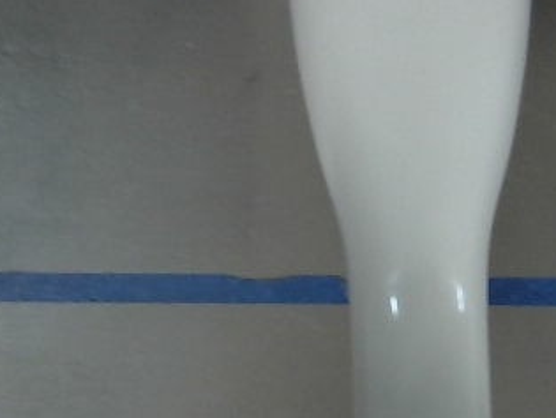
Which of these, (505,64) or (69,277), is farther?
(69,277)

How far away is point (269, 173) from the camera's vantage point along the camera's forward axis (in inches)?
9.81

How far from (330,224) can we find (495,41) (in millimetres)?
135

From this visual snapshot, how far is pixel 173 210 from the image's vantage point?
0.254 m

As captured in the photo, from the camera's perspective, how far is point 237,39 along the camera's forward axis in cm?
23.8

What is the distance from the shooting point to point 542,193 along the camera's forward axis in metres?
0.246

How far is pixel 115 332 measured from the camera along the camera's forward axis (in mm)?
267

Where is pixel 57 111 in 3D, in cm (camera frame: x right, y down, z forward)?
(-6.3, -2.8, 24.7)

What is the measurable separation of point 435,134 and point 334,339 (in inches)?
6.02

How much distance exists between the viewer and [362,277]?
0.413ft

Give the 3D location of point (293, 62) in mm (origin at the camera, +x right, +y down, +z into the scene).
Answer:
(5, -42, 239)

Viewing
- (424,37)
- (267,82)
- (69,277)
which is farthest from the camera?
(69,277)

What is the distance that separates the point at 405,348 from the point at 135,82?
14.6 cm

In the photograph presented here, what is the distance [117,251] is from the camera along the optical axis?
25.9cm

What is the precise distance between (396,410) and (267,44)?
5.56 inches

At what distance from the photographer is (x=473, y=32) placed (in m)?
0.122

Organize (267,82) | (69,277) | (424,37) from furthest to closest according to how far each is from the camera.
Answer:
(69,277)
(267,82)
(424,37)

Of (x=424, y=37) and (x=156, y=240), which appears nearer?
(x=424, y=37)

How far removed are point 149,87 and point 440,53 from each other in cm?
13.7

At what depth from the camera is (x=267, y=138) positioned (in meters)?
0.246

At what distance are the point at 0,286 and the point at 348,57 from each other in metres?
0.176

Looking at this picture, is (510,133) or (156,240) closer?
(510,133)

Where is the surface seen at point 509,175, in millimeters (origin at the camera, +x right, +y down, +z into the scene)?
(70, -10, 245)
